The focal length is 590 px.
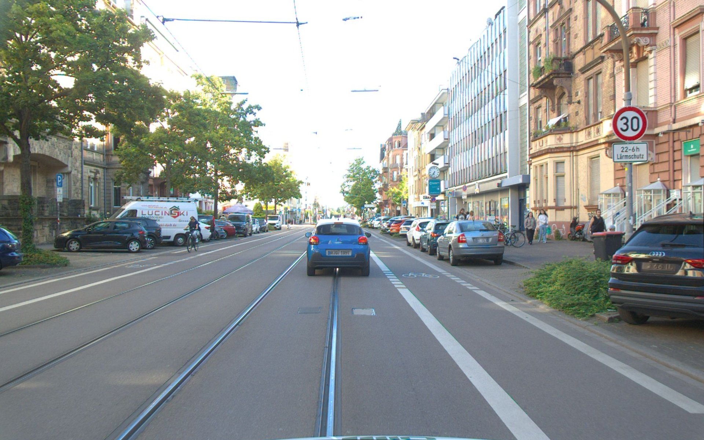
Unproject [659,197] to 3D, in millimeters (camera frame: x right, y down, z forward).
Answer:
(11699, -706, 22960)

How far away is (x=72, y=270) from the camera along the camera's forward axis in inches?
763

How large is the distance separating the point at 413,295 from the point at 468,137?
4779cm

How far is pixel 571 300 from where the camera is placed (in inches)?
397

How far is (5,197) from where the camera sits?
28579 mm

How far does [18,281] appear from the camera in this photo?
1596cm

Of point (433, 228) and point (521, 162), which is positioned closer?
point (433, 228)

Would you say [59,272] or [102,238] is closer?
[59,272]

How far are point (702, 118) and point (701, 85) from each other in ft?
3.85

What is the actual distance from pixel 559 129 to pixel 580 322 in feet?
80.1

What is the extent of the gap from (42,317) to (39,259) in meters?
11.3

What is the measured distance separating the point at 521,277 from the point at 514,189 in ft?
97.5

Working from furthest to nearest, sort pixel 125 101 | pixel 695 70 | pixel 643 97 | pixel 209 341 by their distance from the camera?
pixel 643 97 > pixel 695 70 > pixel 125 101 > pixel 209 341

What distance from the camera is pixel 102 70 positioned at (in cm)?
1910

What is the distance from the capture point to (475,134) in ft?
178

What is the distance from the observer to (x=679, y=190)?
71.9ft

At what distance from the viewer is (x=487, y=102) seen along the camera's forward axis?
166 ft

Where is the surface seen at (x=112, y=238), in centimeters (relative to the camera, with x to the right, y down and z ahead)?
(-1134, 97, 2734)

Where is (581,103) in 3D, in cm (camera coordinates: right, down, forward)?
(1159, -559, 3067)

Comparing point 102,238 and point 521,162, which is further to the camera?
point 521,162

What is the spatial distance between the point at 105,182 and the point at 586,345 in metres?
42.2

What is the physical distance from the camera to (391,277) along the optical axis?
15.7 metres

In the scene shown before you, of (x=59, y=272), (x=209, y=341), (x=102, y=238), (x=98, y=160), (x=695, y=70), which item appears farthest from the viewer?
(x=98, y=160)
